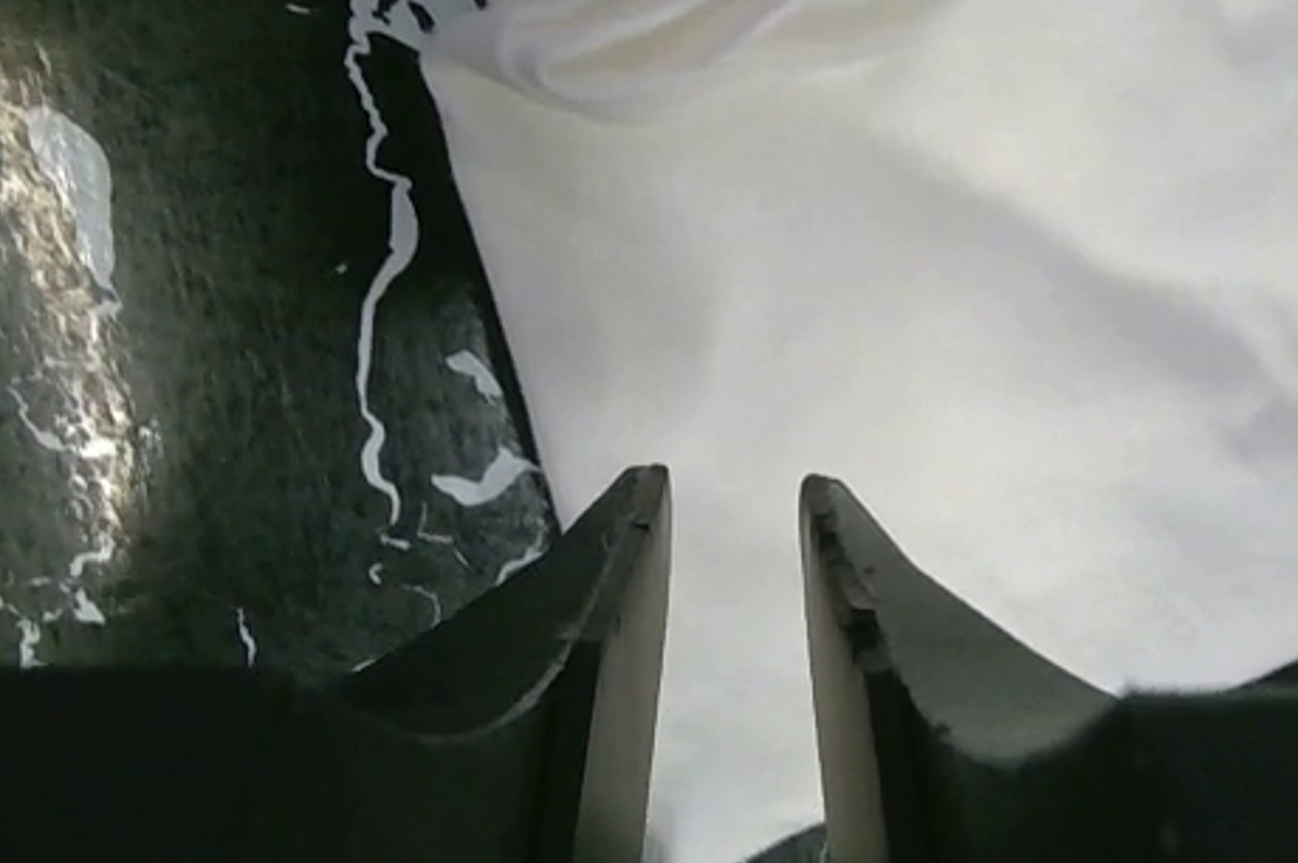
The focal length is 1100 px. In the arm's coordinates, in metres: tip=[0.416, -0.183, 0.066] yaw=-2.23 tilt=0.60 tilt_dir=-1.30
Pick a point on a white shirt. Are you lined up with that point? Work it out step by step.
White shirt: pixel (1056, 238)
Spot straight below the gripper: (653, 395)
Error right in the picture ≈ 0.075 m
Error up in the picture ≈ 0.021 m
Picture right, in the arm's axes = (cos(yaw), sin(yaw)) = (cos(-2.23), sin(-2.23)) = (-0.612, -0.790)
Picture up, in the arm's axes = (-sin(yaw), cos(yaw)) = (0.790, -0.612)
Move = error right * picture right + error up * picture up = 0.075 * (-0.612, -0.790) + 0.021 * (0.790, -0.612) = (-0.029, -0.072) m
Goal = tip + move = (0.416, -0.183) + (-0.029, -0.072) = (0.387, -0.255) m
Distance to move = sqrt((-0.029)^2 + (-0.072)^2) = 0.078 m
Lined up (within 0.02 m)? 0.078 >= 0.02, so no
